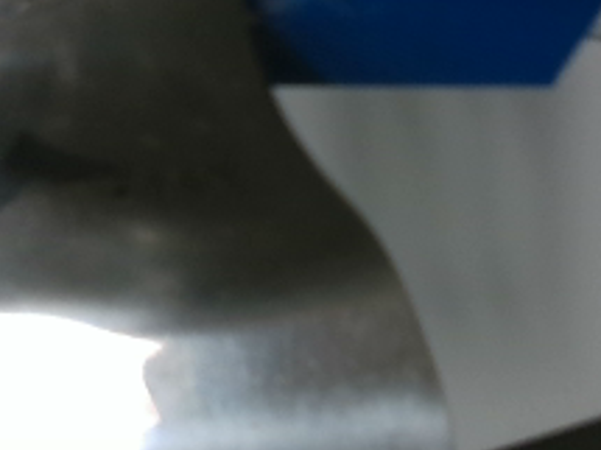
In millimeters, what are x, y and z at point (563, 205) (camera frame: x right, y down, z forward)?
(53, -4, 171)

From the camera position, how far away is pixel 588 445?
379 millimetres

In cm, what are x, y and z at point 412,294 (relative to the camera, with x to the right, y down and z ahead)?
(2.4, 1.5, 18.4)

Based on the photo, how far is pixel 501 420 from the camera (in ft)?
0.684

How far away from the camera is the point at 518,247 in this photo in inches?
6.97

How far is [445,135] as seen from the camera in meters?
0.162

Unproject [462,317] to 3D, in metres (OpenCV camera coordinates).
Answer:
(0.036, 0.020, 0.188)

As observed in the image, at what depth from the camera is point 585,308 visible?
0.615ft

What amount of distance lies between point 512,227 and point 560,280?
0.019m

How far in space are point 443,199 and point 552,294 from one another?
0.119 ft

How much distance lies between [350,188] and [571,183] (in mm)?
44

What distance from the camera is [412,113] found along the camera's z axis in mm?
159

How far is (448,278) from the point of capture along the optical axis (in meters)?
0.182

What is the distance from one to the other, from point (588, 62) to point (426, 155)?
34 millimetres

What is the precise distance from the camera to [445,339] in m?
0.192

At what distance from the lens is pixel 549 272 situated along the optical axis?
0.594ft

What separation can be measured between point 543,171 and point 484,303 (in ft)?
0.113

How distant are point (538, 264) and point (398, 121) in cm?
4.7
